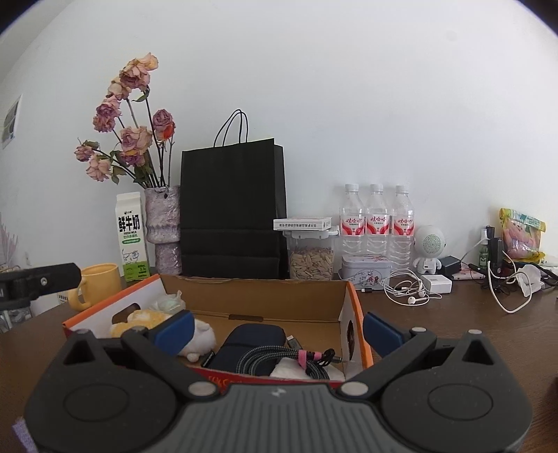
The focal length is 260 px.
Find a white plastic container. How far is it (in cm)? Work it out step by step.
Position in the image: (310, 249)
Opposite edges: (289, 257), (334, 253)
Apparent span = √((334 - 289)² + (257 - 253)²) = 45 px
Physical span ≈ 9.8 cm
Depth = focal length × physical span / apparent span = 260 × 9.8 / 45 = 56.6 cm
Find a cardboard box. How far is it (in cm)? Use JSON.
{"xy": [322, 313], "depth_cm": 39.2}
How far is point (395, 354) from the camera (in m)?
0.071
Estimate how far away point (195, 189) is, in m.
0.597
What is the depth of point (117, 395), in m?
0.045
